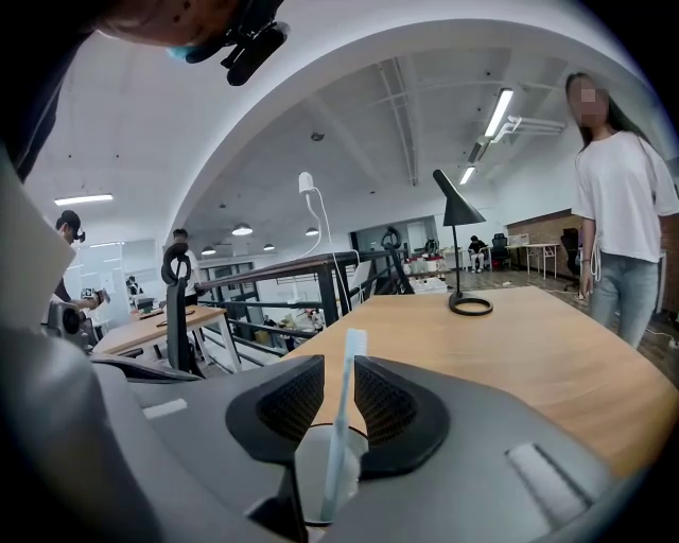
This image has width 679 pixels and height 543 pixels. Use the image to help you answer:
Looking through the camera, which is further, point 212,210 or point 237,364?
point 212,210

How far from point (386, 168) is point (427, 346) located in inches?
190.49

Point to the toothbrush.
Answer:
[342, 423]

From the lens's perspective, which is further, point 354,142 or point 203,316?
point 354,142

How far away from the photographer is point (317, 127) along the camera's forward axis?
2.26 metres

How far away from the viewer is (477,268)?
3795 millimetres

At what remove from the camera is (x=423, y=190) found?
4390mm

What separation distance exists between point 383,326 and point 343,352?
17.1cm

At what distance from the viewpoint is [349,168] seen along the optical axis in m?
3.69

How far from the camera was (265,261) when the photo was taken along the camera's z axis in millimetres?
5010

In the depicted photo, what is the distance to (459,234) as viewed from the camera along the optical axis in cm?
413.0

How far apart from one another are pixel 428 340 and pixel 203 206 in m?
5.33

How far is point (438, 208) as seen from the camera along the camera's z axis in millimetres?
4297

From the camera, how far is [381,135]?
104.14 inches

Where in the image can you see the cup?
(308, 467)

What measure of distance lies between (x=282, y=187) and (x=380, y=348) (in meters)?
4.57

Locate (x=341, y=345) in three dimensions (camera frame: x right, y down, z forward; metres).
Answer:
(0.007, 0.190, 0.404)

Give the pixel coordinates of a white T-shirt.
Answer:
(620, 212)

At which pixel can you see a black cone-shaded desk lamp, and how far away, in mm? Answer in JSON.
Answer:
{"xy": [456, 202], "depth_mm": 424}

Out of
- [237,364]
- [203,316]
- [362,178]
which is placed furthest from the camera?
[362,178]

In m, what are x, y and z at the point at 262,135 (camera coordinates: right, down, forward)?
(-1.306, -2.391, 2.108)
